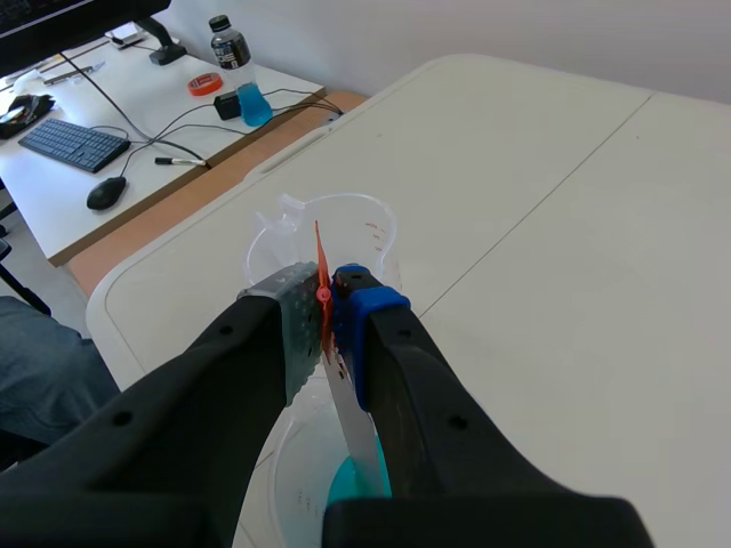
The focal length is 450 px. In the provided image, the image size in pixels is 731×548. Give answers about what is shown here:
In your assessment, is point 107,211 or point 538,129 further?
point 107,211

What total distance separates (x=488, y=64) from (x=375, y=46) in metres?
0.432

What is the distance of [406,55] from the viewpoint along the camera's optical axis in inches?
33.71

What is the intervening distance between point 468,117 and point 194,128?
820mm

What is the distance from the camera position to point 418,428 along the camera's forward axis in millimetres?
65

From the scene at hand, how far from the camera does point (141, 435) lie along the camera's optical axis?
61 millimetres

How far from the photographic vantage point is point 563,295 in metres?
0.309

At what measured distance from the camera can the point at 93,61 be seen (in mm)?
1607

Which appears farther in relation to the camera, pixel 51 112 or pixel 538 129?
pixel 51 112

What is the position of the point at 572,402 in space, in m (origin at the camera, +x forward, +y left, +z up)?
(0.260, -0.118, -0.077)

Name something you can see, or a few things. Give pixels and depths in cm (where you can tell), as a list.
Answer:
- keyboard [72,144]: 112.5 cm
- blue solution [348,481]
- empty clear beaker [326,234]
- metal plate [355,432]

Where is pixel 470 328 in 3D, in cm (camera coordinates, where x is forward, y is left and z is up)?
(30.8, -6.8, -3.9)

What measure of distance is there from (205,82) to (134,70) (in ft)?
1.344

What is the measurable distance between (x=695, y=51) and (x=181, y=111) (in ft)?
3.613

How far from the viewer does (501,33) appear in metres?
0.676

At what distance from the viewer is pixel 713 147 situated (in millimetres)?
371

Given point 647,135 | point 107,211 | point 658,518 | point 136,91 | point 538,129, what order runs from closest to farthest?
point 658,518 → point 647,135 → point 538,129 → point 107,211 → point 136,91

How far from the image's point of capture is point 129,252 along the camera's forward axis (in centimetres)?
81.3
